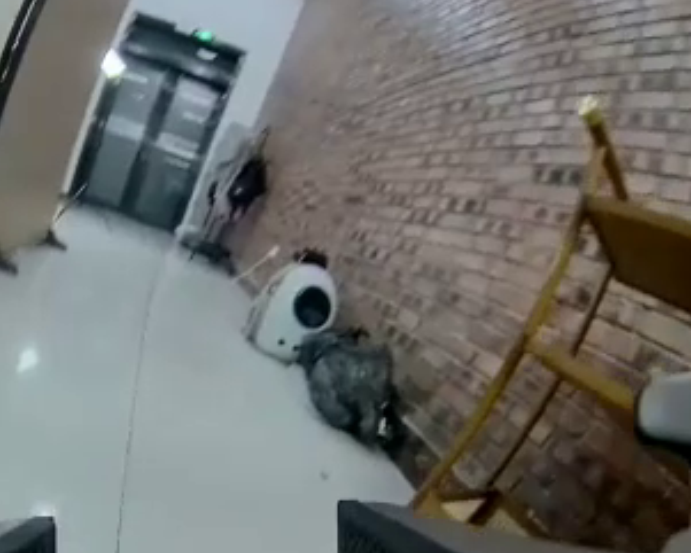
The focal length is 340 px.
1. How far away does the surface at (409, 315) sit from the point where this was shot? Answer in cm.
approximately 123.8 cm
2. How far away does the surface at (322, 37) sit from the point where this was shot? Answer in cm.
approximately 351.1 cm
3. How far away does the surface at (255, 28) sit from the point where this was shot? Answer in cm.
approximately 486.0 cm
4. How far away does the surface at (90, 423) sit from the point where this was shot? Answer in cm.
approximately 43.6 cm
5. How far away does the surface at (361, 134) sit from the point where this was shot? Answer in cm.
approximately 203.3 cm
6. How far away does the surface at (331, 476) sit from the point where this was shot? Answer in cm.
approximately 72.2 cm
